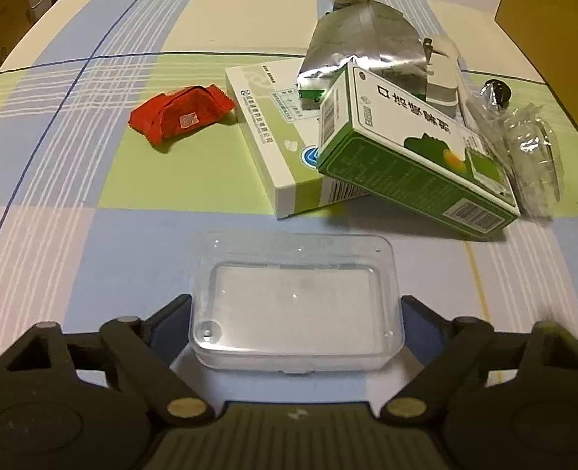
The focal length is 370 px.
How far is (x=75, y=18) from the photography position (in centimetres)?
33.6

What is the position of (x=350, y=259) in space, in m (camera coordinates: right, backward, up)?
(0.028, -0.170, -0.011)

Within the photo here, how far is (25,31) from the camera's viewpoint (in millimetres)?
915

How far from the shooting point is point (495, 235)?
8.04 inches

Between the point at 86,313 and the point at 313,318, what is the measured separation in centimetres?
11.3

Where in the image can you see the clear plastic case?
(296,299)

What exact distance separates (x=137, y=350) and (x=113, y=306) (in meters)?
0.103

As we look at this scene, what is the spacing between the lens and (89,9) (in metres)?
0.348

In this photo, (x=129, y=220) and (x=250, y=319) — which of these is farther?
(x=129, y=220)

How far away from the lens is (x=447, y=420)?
5.6cm

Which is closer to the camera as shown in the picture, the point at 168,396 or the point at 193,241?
the point at 168,396

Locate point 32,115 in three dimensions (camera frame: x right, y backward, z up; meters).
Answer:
(-0.213, -0.246, 0.095)

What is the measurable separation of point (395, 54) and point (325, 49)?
1.83 inches

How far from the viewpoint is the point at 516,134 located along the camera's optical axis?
18.7 cm

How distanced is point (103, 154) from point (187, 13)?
0.209m

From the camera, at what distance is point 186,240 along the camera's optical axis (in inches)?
7.65

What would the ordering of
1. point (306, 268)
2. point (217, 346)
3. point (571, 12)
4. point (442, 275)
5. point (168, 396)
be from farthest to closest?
point (571, 12) → point (442, 275) → point (306, 268) → point (217, 346) → point (168, 396)

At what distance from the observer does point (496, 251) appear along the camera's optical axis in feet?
0.651
